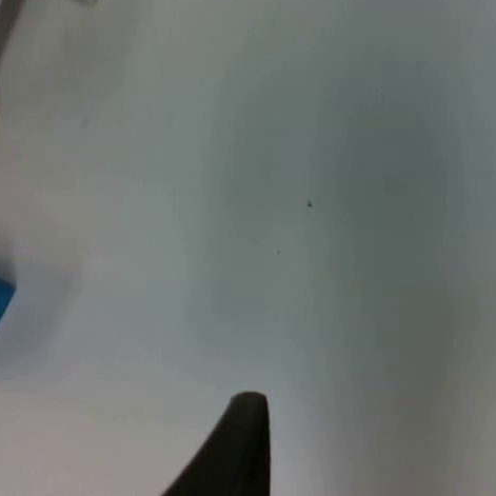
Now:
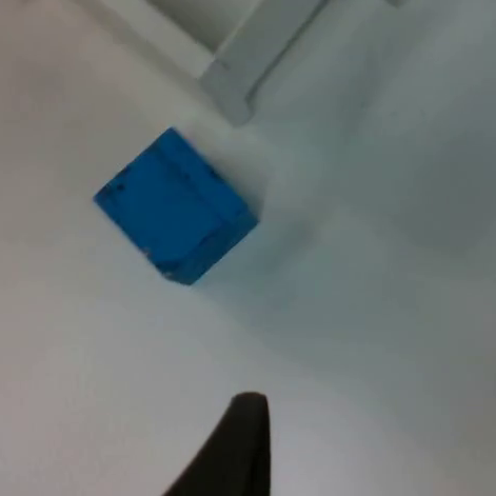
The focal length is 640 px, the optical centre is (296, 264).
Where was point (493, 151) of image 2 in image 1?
[229, 129]
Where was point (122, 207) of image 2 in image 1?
out of view
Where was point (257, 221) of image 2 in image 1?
[14, 288]
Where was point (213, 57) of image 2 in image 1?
out of view
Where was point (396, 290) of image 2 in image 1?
[181, 304]
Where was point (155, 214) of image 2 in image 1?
out of view
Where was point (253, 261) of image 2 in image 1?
[24, 331]
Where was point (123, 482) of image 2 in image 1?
out of view
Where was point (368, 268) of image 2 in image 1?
[145, 293]
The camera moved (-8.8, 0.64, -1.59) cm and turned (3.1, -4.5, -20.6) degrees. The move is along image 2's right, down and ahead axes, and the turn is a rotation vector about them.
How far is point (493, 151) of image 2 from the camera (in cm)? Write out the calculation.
Same point in image 1: (229, 129)
Lens distortion: small
With the camera's turn undone = (229, 129) rotated by (-3.1, 4.5, 20.6) degrees = (324, 159)
Shift in x = 324 - 493 = -169 px
Pixels from centre = 324 - 296 = 28 px
Depth = (focal length × move right - pixels from centre × move ahead) / shift = (640 × (-8.8) - 28 × (-1.59)) / (-169) = (-5632 - (-44.52)) / (-169) = -5587.48 / (-169) = 33.1 cm
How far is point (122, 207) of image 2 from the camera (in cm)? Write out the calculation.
Same point in image 1: out of view, so can't triangulate
Depth by eye ≈ 28.3 cm
